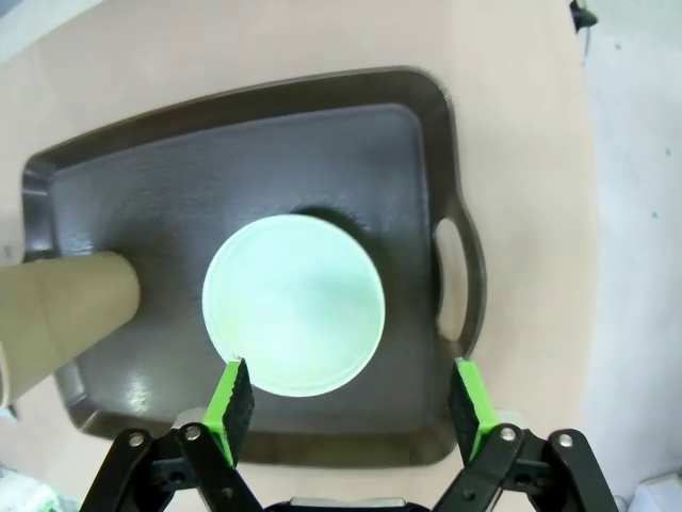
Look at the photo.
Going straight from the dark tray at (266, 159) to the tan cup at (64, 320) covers 18.1 cm.
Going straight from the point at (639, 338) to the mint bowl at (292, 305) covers 147.2 cm.
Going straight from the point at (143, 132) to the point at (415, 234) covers 22.5 cm.
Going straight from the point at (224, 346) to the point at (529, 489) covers 20.0 cm.
